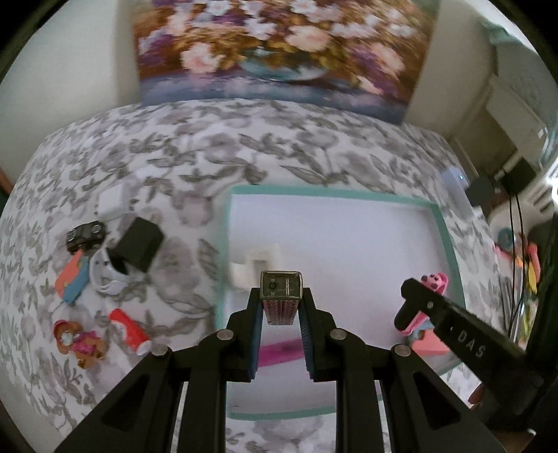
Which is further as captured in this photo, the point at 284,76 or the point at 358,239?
the point at 284,76

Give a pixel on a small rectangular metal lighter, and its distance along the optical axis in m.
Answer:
(281, 296), 0.094 m

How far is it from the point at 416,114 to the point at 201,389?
0.654 metres

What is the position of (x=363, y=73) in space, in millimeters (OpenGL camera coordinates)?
(166, 324, -299)

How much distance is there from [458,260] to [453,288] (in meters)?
0.068

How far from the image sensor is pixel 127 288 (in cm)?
19.5

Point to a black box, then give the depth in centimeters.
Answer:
(138, 244), 19.1 centimeters

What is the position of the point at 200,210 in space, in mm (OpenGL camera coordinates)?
(-92, 35, -244)

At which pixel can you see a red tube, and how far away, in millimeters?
(129, 331), 158 millimeters

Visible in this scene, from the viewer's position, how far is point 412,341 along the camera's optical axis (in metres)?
0.176

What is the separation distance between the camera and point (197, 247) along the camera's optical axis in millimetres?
224

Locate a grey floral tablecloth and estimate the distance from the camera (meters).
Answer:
[195, 157], 0.280 meters

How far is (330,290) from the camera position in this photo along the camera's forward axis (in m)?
0.214

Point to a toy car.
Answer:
[86, 234]

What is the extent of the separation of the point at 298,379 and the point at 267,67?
0.479 m

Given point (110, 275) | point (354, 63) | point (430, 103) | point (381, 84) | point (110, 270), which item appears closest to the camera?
point (110, 270)

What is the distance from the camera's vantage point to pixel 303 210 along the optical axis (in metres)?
0.249

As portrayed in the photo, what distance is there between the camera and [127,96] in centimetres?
36.2

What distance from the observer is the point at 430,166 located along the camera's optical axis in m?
0.335

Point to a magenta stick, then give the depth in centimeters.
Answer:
[279,352], 17.5 centimeters

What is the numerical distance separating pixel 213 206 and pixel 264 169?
3.37 inches

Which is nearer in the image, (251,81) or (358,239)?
(358,239)

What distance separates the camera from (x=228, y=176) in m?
0.268
